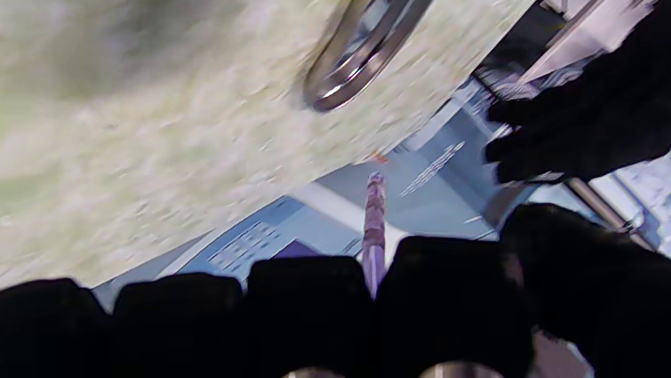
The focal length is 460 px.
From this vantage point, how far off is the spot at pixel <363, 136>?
Maybe 81.7 centimeters.
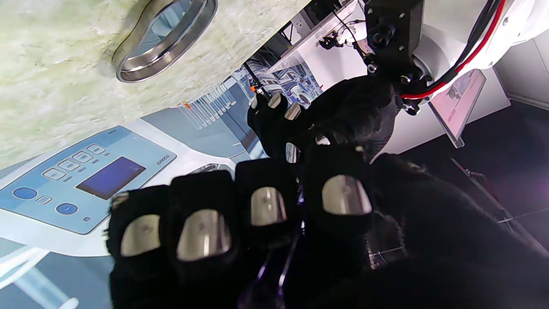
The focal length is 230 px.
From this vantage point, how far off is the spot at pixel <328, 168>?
Maybe 7.2 centimeters.
